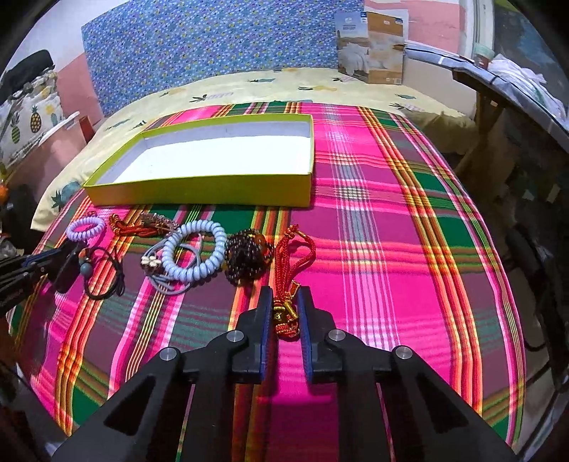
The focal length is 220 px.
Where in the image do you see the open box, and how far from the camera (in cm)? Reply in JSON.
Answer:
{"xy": [199, 185], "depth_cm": 17.1}

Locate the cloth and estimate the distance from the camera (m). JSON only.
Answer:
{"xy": [391, 249], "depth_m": 0.153}

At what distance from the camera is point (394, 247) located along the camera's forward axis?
0.154 metres

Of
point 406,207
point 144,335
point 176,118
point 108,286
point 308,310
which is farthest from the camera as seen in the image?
point 176,118

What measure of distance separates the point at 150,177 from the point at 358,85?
117.6 centimetres

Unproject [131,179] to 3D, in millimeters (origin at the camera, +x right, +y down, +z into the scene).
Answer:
(-202, -79, 234)

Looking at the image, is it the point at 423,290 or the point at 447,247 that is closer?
the point at 423,290

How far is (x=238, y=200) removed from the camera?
18.2cm

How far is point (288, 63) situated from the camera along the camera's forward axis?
114.6cm

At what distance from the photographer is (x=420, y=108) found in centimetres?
68.6

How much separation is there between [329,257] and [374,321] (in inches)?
2.16

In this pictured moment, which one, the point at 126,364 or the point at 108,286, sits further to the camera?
the point at 108,286

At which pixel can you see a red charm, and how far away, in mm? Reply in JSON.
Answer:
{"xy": [286, 313], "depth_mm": 116}

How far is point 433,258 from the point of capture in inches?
5.71

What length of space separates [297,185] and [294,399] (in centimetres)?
14.5

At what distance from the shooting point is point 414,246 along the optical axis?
0.154 m

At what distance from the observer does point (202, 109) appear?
0.405 m

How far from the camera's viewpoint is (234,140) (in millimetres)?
274

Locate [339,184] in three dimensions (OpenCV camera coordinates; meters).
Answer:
(0.055, -0.053, 0.203)

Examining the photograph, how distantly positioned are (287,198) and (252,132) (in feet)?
0.518
